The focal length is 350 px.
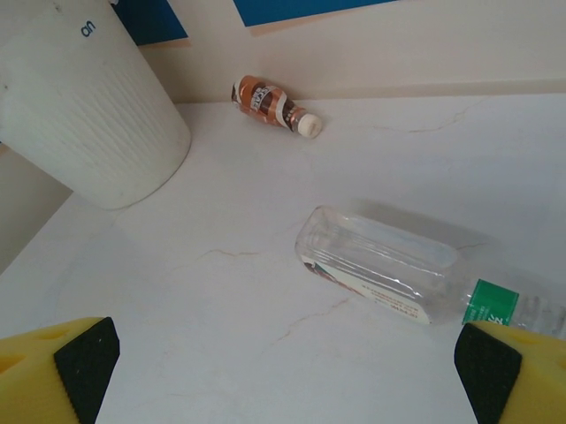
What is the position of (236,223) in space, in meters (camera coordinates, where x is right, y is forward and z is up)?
(-0.058, 0.456, -0.014)

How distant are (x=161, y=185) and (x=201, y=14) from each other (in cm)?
27.2

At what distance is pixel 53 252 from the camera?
1.896 ft

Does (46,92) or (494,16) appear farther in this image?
(46,92)

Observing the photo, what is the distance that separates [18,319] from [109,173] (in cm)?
25.3

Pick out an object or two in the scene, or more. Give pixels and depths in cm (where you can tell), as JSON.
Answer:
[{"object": "brown-labelled bottle", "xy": [270, 105], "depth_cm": 50.8}, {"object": "flattened clear bottle", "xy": [380, 261]}, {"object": "ribbed bin wall", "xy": [89, 115], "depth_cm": 44.8}]

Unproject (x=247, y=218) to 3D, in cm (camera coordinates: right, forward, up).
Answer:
(-4.4, 45.4, -0.9)

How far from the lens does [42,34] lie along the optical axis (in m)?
0.380

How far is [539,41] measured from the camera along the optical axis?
0.361 metres

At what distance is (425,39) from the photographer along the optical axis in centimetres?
41.0

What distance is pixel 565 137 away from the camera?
0.352 metres

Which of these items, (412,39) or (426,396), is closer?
(426,396)

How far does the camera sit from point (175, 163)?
1.888 feet

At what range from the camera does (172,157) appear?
56.9 centimetres

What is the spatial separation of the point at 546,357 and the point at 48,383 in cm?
10.0

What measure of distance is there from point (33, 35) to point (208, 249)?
30.7 cm

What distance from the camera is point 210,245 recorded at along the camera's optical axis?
1.477ft

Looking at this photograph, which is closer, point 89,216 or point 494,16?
point 494,16
